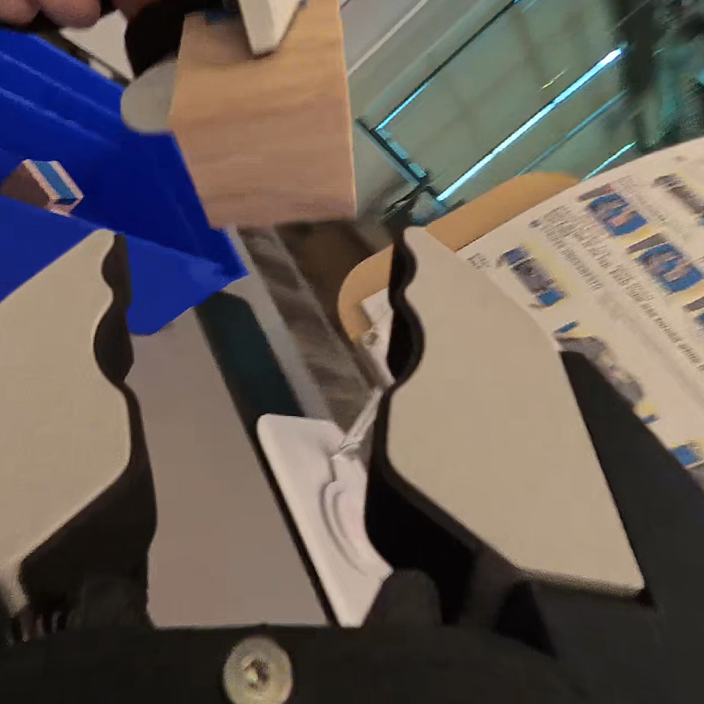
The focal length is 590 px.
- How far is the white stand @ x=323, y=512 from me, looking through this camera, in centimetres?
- about 54.1 cm
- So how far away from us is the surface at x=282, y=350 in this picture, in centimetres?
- about 68.3 cm
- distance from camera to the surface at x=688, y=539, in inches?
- about 3.0 in
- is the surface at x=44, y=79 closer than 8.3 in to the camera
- no
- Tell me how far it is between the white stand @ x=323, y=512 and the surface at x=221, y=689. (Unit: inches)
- about 19.6 in
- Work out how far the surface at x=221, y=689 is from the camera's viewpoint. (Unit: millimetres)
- about 54 mm
